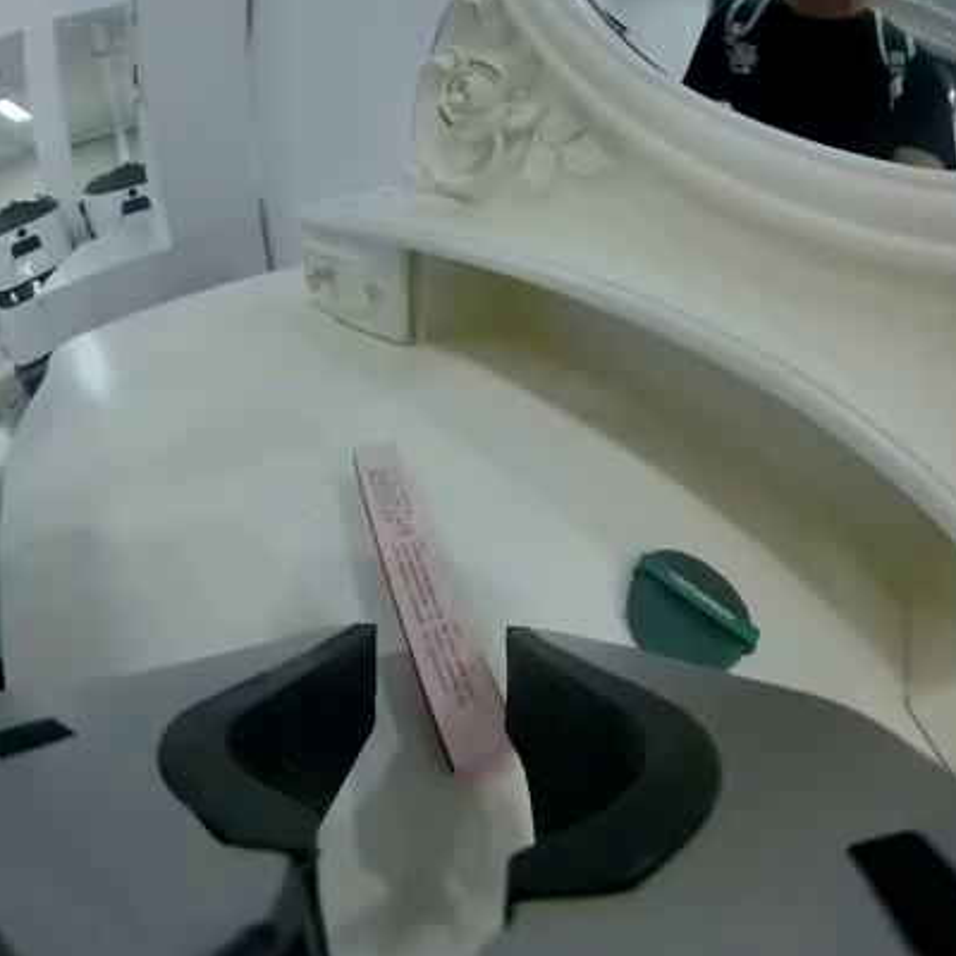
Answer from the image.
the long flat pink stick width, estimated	2 centimeters
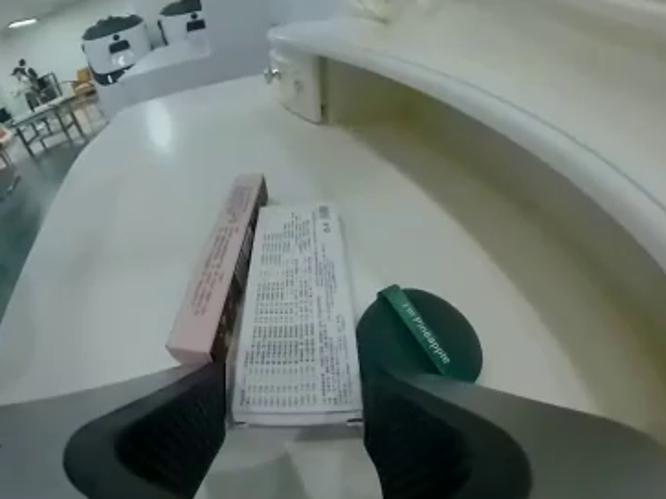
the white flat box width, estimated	5 centimeters
